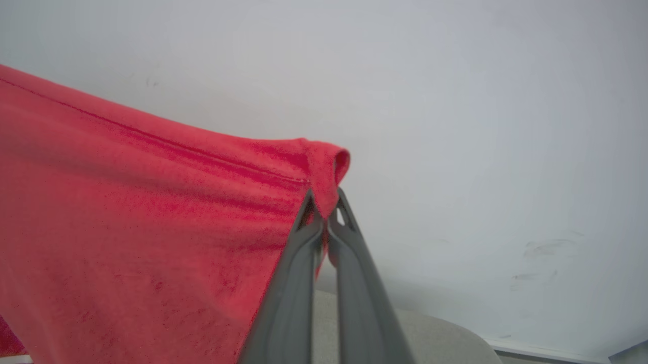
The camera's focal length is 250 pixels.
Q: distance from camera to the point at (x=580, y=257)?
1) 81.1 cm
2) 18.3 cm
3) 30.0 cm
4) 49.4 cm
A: 4
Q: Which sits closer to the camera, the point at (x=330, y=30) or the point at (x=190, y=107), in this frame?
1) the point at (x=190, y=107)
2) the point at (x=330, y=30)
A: 2
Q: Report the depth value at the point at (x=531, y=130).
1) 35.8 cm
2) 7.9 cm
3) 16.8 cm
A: 1
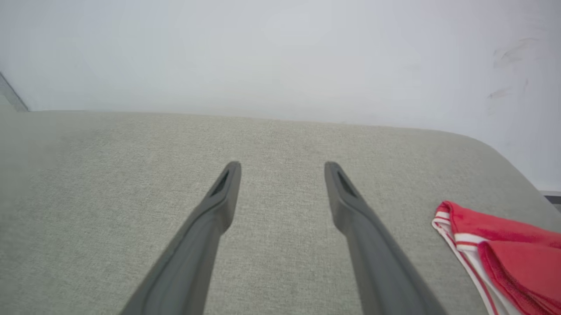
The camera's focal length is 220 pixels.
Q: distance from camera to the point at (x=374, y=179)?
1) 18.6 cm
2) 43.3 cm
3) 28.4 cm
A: 3
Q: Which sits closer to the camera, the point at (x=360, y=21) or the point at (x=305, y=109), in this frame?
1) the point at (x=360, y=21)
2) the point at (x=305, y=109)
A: 1
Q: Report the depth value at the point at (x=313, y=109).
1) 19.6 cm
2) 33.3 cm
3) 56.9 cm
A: 3
